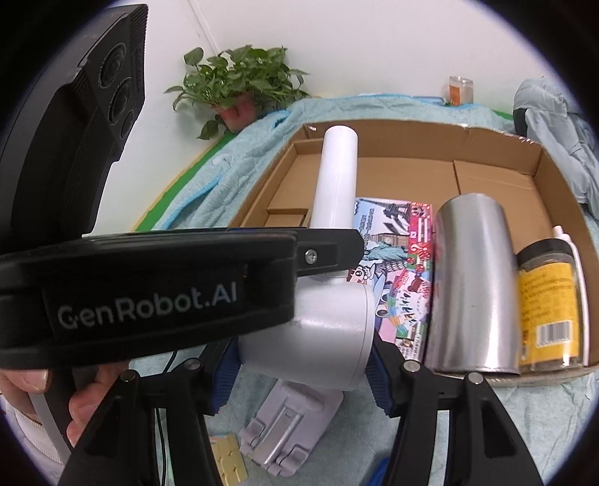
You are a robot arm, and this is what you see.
the grey folding stand @ (284, 430) z distance from camera: 16.5 centimetres
the point at (428, 213) camera range: 22.5 centimetres
the point at (436, 160) depth from viewpoint: 32.1 centimetres
distance from camera to the point at (316, 403): 18.0 centimetres
dist the point at (230, 102) to the grey folding stand @ (284, 430): 82.2 centimetres
distant one of the point at (234, 201), the point at (253, 95): the point at (253, 95)
